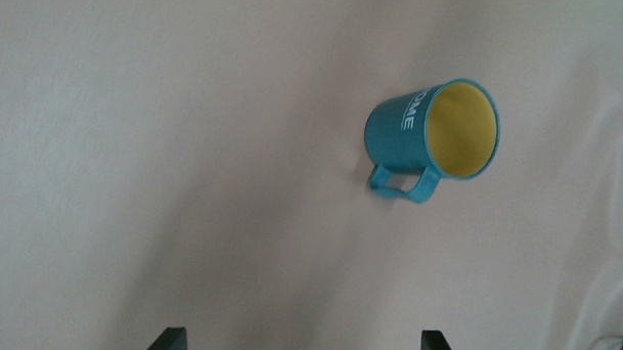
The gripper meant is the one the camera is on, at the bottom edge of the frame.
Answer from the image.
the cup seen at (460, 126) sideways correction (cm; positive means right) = 13
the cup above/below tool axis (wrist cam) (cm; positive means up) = 10
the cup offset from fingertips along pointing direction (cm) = 20
